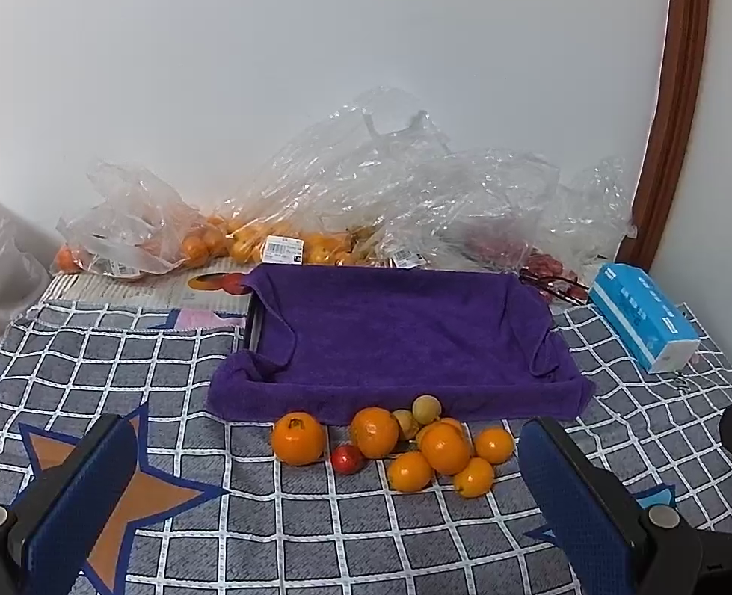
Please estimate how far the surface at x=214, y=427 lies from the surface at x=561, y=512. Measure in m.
0.325 metres
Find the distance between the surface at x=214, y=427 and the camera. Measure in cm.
35.8 centimetres
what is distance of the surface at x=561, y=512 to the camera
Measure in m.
0.087 metres
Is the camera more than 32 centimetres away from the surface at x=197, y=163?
yes
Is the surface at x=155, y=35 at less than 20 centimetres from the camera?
no
